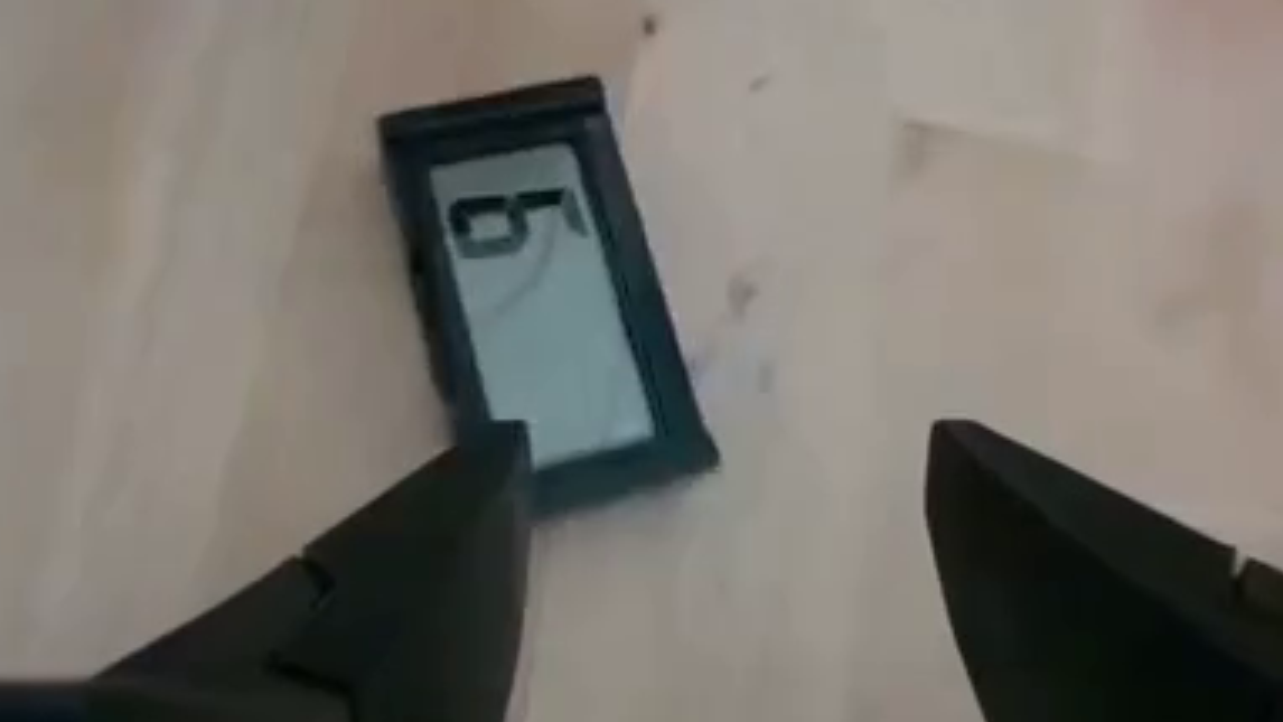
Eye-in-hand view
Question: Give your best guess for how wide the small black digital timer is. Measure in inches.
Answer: 1.4 inches

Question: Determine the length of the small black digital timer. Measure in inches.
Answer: 2.4 inches

